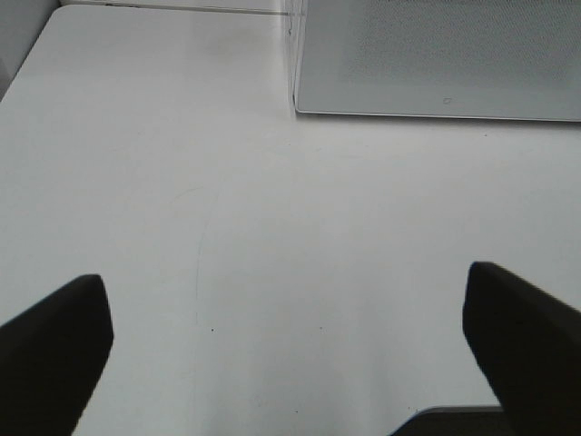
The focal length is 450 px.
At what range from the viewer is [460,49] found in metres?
0.48

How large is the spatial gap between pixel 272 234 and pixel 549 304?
352 millimetres

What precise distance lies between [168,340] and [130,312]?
0.139 ft

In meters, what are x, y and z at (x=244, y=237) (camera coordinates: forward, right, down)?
(0.435, -0.043, 0.038)

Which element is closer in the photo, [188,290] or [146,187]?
[188,290]

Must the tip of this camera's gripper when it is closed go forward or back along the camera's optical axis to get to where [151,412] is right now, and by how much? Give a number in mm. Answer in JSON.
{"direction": "forward", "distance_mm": 209}

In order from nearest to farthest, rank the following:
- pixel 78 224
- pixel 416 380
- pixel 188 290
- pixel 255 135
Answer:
pixel 416 380
pixel 188 290
pixel 78 224
pixel 255 135

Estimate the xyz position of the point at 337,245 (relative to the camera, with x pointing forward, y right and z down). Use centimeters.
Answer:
(43.5, 4.7, 4.6)

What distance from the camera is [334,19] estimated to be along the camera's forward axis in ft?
1.46

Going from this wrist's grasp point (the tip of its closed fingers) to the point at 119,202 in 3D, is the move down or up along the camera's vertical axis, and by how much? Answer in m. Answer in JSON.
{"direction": "up", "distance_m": 0.028}

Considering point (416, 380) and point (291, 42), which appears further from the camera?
point (291, 42)

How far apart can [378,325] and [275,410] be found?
0.11 metres

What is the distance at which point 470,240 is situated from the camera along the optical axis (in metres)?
0.45

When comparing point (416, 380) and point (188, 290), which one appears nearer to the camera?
point (416, 380)

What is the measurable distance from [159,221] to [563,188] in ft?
1.43

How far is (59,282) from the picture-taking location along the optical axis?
15.53 inches

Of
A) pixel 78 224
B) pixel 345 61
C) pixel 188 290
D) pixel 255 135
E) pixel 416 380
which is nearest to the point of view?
pixel 416 380

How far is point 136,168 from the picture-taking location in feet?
1.59

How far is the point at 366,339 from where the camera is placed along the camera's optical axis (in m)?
0.38

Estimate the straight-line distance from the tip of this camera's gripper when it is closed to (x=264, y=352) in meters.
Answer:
0.26

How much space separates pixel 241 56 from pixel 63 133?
25.8 cm

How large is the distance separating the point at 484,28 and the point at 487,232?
0.21 metres

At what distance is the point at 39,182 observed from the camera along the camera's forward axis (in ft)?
1.53

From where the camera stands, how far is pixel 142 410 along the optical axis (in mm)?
331

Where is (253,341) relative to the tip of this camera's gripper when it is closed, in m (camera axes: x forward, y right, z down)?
(0.248, -0.029, 0.086)

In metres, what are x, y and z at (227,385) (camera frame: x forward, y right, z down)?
(0.345, -0.047, 0.144)

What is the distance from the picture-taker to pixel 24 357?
0.279 ft
